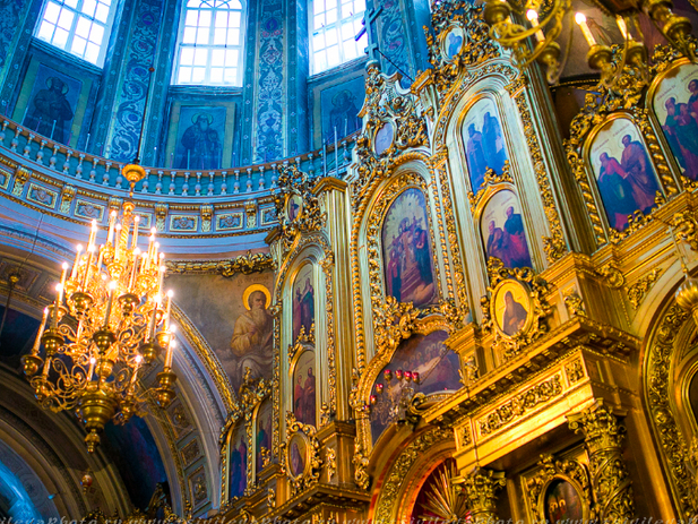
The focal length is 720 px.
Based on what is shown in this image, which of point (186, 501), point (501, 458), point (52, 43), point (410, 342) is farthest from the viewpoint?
point (52, 43)

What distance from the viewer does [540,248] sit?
7858 mm

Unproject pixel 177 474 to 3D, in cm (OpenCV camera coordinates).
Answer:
(-317, 392, 1329)

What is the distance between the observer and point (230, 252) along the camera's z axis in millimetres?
13924

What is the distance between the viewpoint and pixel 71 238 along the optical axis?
42.7 ft

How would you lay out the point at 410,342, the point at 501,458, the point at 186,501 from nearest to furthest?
the point at 501,458, the point at 410,342, the point at 186,501

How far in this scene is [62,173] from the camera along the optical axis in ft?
44.0

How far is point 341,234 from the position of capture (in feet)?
37.9

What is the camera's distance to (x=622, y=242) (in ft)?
23.9

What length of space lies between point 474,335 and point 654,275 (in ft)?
6.66

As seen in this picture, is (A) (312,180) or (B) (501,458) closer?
(B) (501,458)

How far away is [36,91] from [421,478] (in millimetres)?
10982

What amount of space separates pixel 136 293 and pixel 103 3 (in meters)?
10.5

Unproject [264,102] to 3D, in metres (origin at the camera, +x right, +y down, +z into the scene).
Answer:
(-1.86, -3.50, 15.71)

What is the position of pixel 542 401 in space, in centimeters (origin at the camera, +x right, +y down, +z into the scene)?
(186, 134, 699)

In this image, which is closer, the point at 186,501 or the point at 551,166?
the point at 551,166

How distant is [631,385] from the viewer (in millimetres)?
6763

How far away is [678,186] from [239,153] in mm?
10109

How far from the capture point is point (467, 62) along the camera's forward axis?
32.9 feet

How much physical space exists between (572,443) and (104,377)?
502 centimetres

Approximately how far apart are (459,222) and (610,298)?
8.07 ft

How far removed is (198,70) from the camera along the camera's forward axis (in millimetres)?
16688

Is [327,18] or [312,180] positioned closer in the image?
[312,180]
